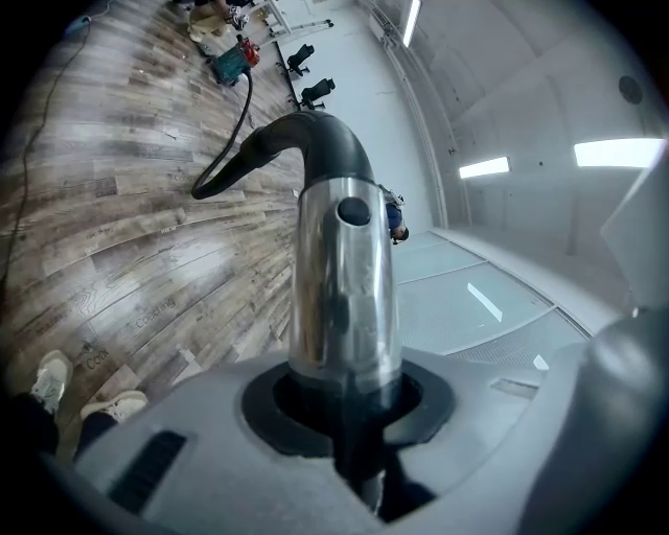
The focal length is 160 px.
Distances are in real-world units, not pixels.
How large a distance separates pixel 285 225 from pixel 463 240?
292.4 cm

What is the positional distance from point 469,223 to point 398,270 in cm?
233.7

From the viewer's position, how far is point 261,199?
1347 millimetres

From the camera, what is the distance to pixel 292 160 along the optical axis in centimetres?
221.3

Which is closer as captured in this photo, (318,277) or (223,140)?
(318,277)

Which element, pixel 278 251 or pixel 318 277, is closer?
pixel 318 277

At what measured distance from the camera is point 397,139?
306.4 cm

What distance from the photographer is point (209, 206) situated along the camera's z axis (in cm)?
78.5

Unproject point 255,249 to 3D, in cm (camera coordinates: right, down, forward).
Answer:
(-66.4, -12.1, 115.8)

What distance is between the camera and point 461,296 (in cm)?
133.2

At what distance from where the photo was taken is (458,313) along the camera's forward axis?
1.165 m

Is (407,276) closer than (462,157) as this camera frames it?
Yes

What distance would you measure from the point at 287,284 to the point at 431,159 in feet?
12.492

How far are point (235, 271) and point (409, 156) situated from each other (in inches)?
163.60

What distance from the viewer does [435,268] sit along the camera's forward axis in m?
1.986

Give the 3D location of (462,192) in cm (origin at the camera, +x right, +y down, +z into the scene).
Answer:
(292.0, -172.1, 306.3)

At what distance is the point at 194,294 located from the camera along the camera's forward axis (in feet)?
2.034

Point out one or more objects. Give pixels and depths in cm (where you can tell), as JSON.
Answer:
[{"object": "hose", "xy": [241, 114]}, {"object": "wand", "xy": [344, 281], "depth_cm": 6.5}]
